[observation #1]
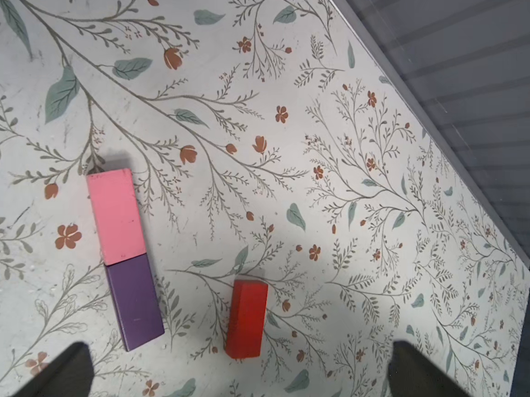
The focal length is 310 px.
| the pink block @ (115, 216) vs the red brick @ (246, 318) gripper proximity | The pink block |
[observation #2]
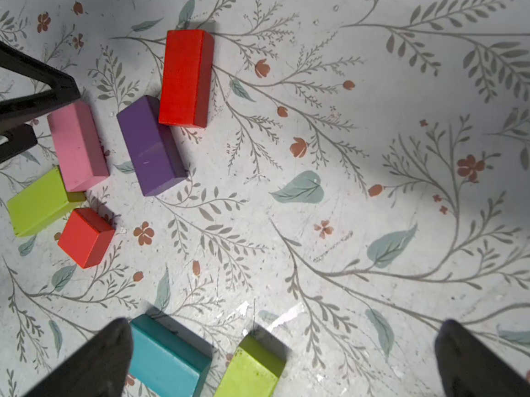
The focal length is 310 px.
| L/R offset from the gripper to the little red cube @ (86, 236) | 14.6cm to the left |
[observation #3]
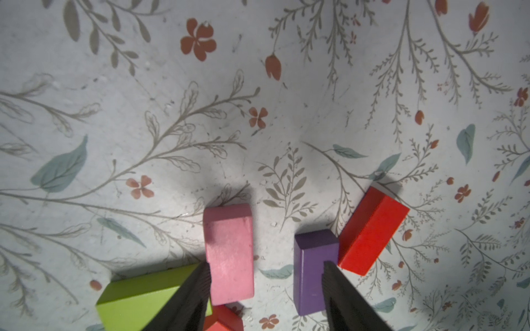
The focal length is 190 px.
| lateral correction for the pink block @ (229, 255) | Left |
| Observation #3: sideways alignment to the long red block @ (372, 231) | 7.8cm to the right |
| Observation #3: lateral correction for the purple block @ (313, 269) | Right |
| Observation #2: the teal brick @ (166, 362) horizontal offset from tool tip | 7.8cm to the left |
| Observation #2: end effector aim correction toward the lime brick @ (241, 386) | 2.8cm to the left, 10.6cm down |
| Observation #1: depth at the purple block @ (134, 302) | 21.9cm |
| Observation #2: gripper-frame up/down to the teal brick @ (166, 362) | 10.8cm down |
